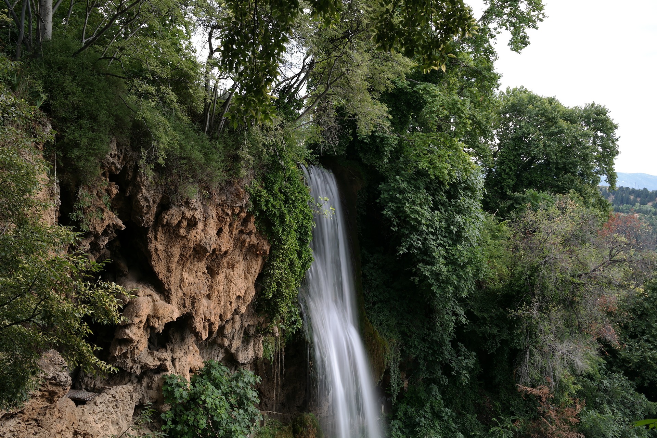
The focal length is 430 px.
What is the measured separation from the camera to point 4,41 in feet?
19.4

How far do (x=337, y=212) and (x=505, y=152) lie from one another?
497 inches

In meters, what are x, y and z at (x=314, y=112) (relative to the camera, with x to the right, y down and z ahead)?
(-0.34, -2.55, 10.37)

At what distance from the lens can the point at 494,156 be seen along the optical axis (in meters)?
22.4

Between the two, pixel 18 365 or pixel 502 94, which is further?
pixel 502 94

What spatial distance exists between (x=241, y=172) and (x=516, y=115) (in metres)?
18.9

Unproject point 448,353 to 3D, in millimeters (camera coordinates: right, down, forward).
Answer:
(3621, 4064, 13039)

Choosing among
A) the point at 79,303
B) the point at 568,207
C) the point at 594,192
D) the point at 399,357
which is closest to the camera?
the point at 79,303

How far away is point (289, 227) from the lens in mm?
9094

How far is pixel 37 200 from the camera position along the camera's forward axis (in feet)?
14.8

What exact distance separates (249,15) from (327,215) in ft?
18.3

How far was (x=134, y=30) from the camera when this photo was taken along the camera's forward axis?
6832mm

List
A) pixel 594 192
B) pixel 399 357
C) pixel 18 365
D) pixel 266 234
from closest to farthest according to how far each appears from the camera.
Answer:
1. pixel 18 365
2. pixel 266 234
3. pixel 399 357
4. pixel 594 192

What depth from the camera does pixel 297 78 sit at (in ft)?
32.0

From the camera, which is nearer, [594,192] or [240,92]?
[240,92]

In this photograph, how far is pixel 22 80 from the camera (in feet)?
17.3

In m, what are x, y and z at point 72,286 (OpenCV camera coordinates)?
(-2.71, 0.72, 4.59)

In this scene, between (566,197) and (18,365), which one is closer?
(18,365)

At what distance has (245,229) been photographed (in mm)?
8438

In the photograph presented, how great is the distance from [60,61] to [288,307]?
602 cm

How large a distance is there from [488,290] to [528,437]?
444 centimetres

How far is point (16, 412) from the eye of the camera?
4930mm

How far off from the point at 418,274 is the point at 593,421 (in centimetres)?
695
